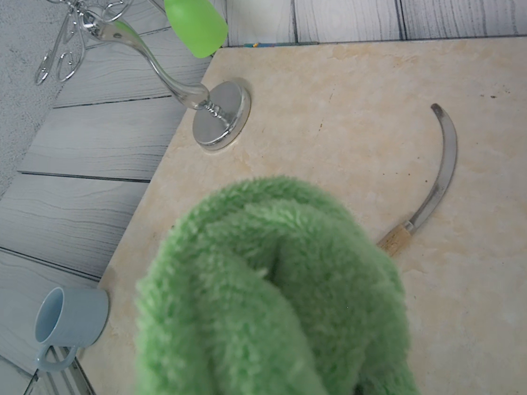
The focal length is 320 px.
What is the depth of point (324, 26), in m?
0.566
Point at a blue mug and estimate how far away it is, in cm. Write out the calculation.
Pixel: (71, 319)
Opposite edges: (72, 287), (72, 364)
Size in the image = 364 - 287 = 77 px
True size ≈ 14.1 cm
Distance from the camera = focal length * true size / size in the image = 320 * 14.1 / 77 = 58.6 cm
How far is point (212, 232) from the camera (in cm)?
6.5
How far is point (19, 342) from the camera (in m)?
0.623
